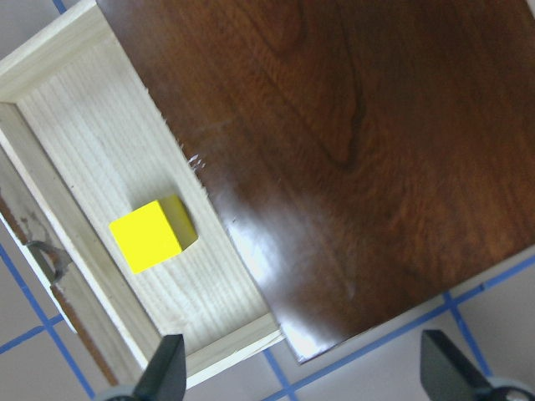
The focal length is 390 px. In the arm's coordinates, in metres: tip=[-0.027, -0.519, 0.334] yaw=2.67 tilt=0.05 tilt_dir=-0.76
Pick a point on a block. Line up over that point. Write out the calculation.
Block: pixel (155, 233)
Going straight down, the gripper lands at: (294, 264)
Offset right in the image ≈ -0.123 m
Offset up in the image ≈ 0.014 m
Image right, in the arm's axes = (cos(yaw), sin(yaw)) = (cos(2.67), sin(2.67)) = (-0.891, 0.454)
Image up, in the arm's axes = (-sin(yaw), cos(yaw)) = (-0.454, -0.891)
Move = offset right × image right + offset up × image up = -0.123 × (-0.891, 0.454) + 0.014 × (-0.454, -0.891) = (0.103, -0.068) m
New position = tip + move = (-0.027, -0.519) + (0.103, -0.068) = (0.076, -0.587) m
Distance to move = √(0.103² + (-0.068)²) = 0.123 m
Lined up before the move (within 0.02 m)? 0.123 ≥ 0.02, so no
